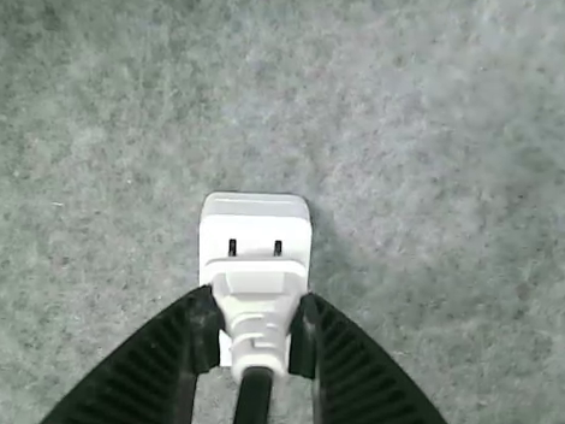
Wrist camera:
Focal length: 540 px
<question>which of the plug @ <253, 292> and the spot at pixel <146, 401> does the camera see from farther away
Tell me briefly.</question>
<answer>The plug @ <253, 292>.</answer>
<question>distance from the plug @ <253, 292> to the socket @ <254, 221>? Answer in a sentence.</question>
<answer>The distance is about 21 mm.</answer>
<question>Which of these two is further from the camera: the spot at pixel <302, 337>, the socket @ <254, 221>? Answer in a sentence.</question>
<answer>The socket @ <254, 221>, it's more distant.</answer>
